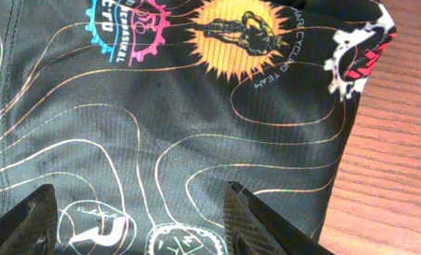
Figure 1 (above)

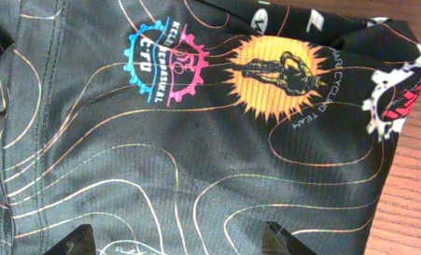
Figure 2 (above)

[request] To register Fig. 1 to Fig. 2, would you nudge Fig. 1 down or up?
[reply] Down
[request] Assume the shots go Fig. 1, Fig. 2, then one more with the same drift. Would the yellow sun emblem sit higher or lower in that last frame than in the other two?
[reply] Lower
